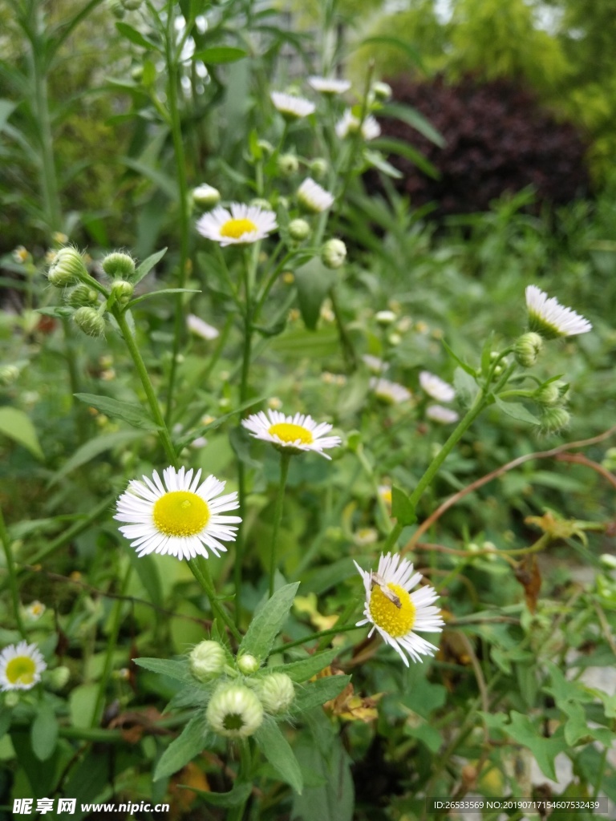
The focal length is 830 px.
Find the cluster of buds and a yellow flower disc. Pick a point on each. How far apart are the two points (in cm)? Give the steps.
Cluster of buds: pixel (239, 689), depth ≈ 12.1 cm
Yellow flower disc: pixel (180, 513), depth ≈ 14.0 cm
Difference across the image ≈ 2.6 cm
Depth difference = 14.0 − 12.1 = 1.9 cm
Total distance = √(difference across the image² + depth difference²) = √(2.6² + 1.9²) = 3.2 cm
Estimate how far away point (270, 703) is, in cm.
12.3
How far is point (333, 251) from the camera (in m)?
0.177
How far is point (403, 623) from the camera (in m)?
0.143
